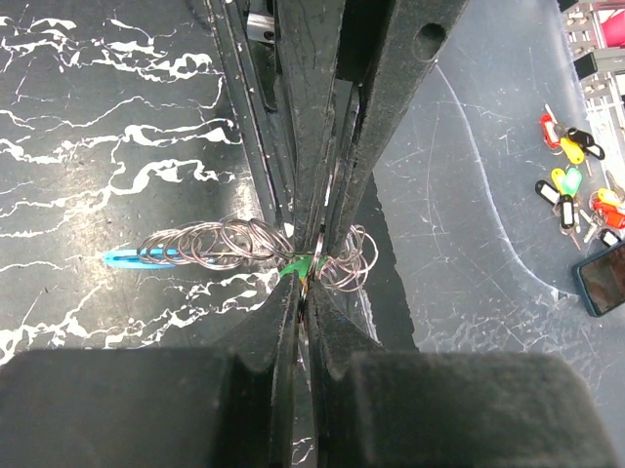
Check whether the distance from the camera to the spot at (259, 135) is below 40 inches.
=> Yes.
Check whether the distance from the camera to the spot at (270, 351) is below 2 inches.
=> No.
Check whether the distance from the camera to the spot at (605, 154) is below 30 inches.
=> Yes.
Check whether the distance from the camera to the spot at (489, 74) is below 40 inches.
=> Yes.
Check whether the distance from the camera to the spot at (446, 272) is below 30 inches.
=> Yes.
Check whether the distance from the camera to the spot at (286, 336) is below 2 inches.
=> No.
